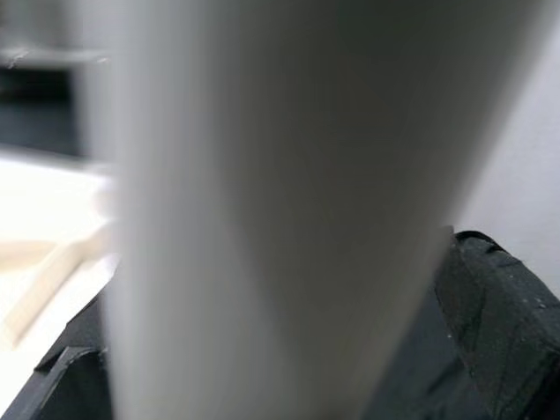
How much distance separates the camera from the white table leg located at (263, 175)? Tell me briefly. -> Close to 8.2 centimeters.
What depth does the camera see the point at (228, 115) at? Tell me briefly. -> Approximately 8.6 centimeters.
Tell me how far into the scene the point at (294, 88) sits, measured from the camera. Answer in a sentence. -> The depth is 7.9 centimeters.
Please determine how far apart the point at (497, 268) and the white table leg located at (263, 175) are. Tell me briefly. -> Just about 5.7 centimeters.
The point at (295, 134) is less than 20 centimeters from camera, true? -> Yes.
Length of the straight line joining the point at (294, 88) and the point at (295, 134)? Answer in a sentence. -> The distance is about 1.0 centimeters.
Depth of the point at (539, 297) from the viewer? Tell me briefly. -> Close to 7.0 centimeters.
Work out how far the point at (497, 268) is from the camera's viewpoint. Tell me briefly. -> About 7.9 centimeters from the camera.
